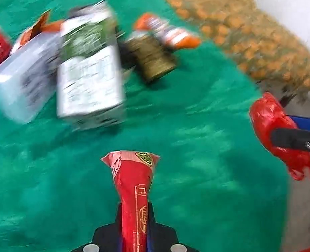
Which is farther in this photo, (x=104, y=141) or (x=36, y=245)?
(x=104, y=141)

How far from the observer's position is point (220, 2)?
87.2cm

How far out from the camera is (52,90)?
8.11 inches

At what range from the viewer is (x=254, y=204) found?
0.19 m

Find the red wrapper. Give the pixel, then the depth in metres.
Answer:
[135, 205], 0.101 metres

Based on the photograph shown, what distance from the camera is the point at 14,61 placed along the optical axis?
0.16m

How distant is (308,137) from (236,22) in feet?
2.24

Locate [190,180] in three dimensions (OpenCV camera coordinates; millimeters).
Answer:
(34, 50, 186)

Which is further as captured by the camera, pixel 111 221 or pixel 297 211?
pixel 297 211

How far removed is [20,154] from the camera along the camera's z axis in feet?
0.52

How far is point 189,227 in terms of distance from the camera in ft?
0.51

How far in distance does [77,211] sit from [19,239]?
54 mm

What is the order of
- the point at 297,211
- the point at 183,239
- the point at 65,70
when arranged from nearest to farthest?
the point at 183,239
the point at 65,70
the point at 297,211

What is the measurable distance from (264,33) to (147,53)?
30.00 inches

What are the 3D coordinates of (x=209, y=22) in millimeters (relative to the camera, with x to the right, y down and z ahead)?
(184, -349, 605)

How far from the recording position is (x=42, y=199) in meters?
0.14

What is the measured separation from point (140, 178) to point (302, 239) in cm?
104.0

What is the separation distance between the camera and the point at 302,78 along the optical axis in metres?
0.84
